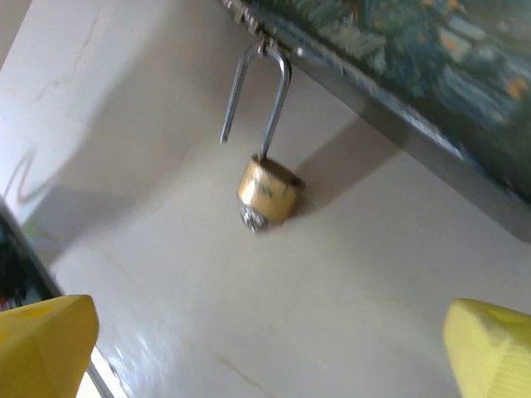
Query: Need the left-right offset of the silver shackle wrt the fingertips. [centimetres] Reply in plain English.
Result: Measured left/right from the fingertips, the silver shackle sits 0.3 centimeters left.
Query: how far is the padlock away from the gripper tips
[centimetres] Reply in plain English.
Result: The padlock lies roughly 8.9 centimeters from the fingertips.
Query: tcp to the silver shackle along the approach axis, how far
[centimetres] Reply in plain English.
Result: Looking down the gripper's axis, the fingertips are behind the silver shackle by 8.9 centimeters.
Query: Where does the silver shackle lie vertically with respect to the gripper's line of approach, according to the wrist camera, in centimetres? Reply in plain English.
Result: In the gripper frame, the vertical correction needed to align with the silver shackle is 5.6 centimeters up.
